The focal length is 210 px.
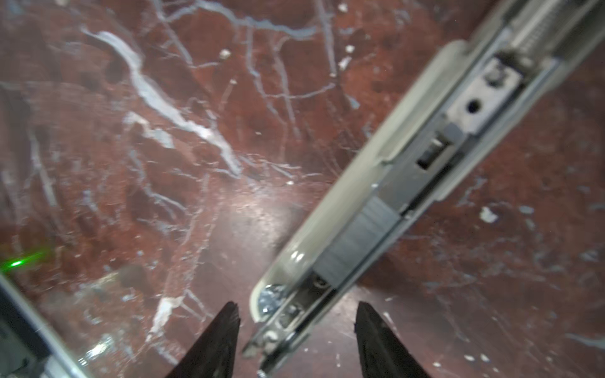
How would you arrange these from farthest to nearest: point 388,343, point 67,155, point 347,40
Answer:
point 67,155 > point 347,40 > point 388,343

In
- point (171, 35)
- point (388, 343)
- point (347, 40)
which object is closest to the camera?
point (388, 343)

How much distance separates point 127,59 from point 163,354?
18.8cm

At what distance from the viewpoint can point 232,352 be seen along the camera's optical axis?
8.6 cm

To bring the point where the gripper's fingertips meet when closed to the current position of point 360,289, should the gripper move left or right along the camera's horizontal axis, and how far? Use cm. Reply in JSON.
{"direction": "right", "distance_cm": 3.4}

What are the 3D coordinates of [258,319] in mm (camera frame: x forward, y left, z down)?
(127, 22, 72)

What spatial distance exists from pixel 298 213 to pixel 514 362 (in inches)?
4.57

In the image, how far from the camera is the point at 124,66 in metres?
0.123

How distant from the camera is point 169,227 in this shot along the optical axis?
0.443ft

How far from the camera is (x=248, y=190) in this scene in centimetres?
11.6

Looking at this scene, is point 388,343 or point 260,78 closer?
point 388,343

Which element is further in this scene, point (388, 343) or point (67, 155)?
point (67, 155)

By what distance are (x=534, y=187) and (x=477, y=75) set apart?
0.185 ft

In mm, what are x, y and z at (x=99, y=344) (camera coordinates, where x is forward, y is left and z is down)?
(176, 162, 119)

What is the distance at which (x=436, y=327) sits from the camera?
0.102m

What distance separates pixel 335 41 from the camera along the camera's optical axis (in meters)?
0.093

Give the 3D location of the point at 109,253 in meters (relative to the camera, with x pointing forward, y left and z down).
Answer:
(0.154, 0.134, 0.042)

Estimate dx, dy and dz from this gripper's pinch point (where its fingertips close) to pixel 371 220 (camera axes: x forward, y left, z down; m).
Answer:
(-0.020, -0.028, -0.041)

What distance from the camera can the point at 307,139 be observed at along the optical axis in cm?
10.3

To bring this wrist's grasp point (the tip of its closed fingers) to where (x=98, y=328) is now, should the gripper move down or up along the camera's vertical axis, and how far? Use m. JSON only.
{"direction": "down", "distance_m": 0.054}

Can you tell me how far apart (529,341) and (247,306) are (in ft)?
0.449

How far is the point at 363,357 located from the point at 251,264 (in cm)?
6.9

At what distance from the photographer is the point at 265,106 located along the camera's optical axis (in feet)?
0.347

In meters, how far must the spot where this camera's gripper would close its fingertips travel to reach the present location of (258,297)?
0.031

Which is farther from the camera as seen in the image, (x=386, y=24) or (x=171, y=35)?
(x=171, y=35)

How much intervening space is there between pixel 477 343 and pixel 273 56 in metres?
0.158

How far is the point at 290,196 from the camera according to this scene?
0.110m
